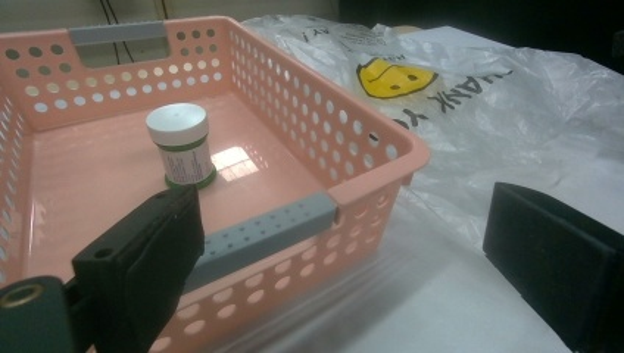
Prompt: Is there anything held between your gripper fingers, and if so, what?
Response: No object held; the basket's edge is between them.

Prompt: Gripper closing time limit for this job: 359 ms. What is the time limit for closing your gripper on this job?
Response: The gripper closing time limit is 359 ms.

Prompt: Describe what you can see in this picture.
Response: A pink plastic basket with grey handles holds a small white-capped container, next to a crumpled clear plastic bag printed with a yellow smiley face, with black gripper fingers in the foreground.

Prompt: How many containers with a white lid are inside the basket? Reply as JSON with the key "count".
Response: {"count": 1}

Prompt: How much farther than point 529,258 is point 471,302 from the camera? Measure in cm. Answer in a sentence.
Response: Along the depth axis, point 471,302 lies beyond point 529,258 by 11.5 cm.

